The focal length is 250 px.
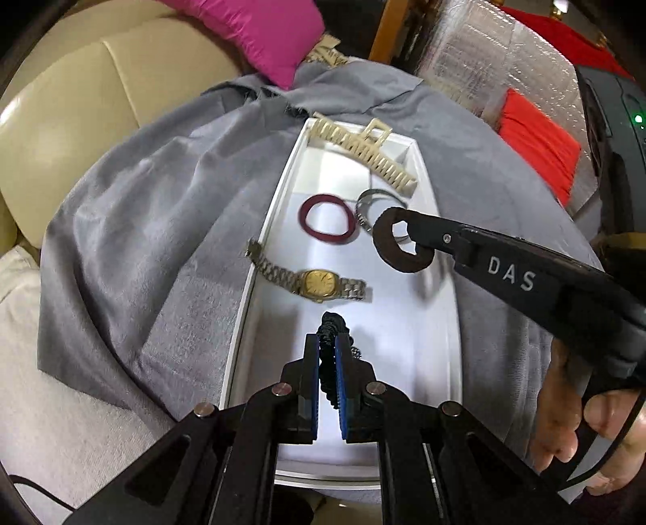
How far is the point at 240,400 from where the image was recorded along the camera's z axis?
0.128 meters

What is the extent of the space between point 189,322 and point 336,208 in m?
0.162

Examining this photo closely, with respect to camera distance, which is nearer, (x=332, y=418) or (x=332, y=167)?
(x=332, y=418)

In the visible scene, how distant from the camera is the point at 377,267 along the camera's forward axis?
0.200m

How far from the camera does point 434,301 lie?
0.172m

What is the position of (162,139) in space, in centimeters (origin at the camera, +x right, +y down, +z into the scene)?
(-21.8, -18.7, 24.7)

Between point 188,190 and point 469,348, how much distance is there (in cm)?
29.8

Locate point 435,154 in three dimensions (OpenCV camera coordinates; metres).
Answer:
(0.195, -0.211, 0.358)

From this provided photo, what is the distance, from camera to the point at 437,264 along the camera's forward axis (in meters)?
0.180

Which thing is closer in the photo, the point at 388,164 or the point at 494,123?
the point at 388,164

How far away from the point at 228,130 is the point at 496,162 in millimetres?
589

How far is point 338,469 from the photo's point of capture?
11.8 cm

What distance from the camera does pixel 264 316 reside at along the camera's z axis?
16.2 centimetres

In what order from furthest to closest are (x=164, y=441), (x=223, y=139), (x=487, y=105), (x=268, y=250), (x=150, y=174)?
(x=487, y=105)
(x=223, y=139)
(x=150, y=174)
(x=268, y=250)
(x=164, y=441)

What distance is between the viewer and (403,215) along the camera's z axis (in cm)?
15.5

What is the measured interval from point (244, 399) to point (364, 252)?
0.146 metres

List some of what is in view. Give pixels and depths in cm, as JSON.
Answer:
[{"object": "white tray", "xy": [446, 283], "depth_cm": 16.1}]

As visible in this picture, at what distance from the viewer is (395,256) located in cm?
14.8
